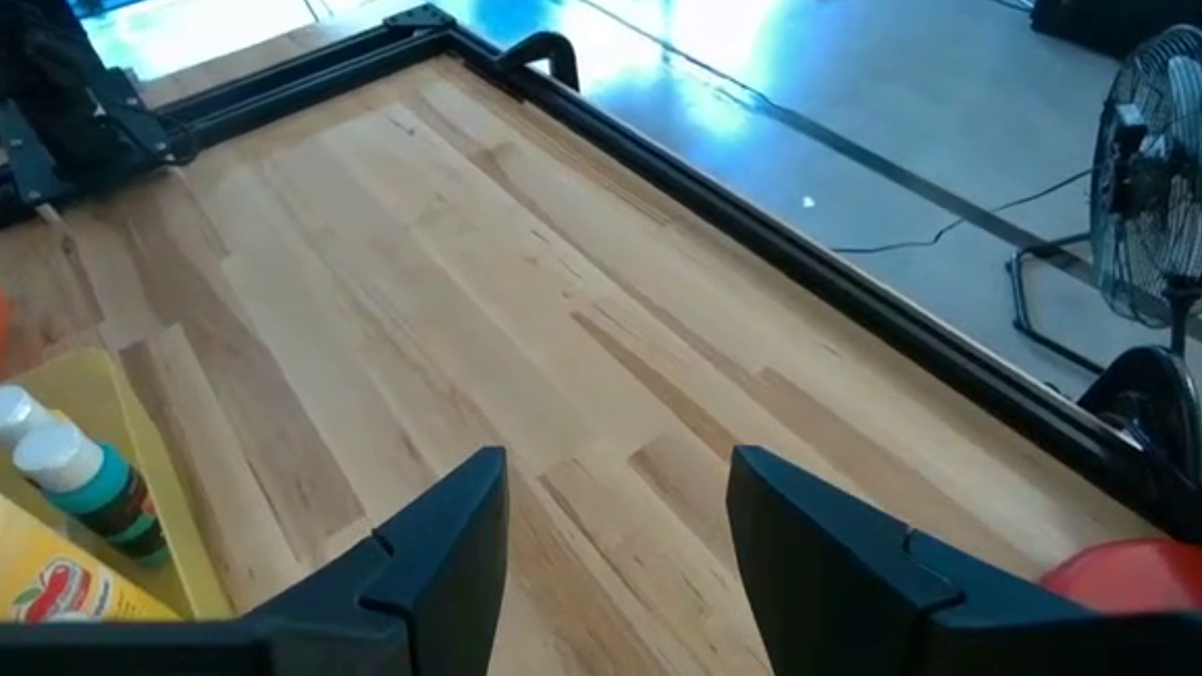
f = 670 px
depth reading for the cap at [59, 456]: 12 inches.
